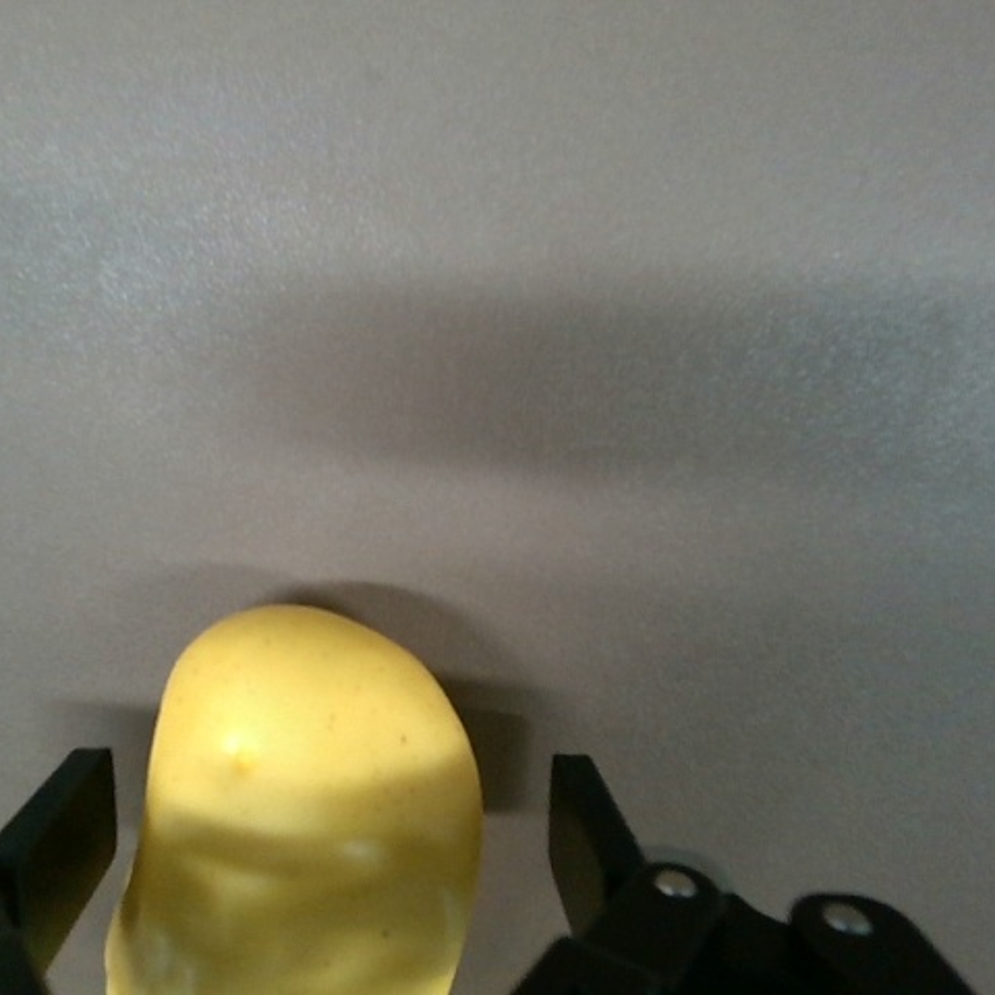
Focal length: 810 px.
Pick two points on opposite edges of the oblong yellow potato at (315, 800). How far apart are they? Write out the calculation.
True span ≈ 5.3 cm
Edge pixels: (146, 800), (479, 800)
Span in the image = 479 - 146 = 333 px
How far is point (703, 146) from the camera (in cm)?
12.3
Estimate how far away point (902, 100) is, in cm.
11.9
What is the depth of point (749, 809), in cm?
14.5
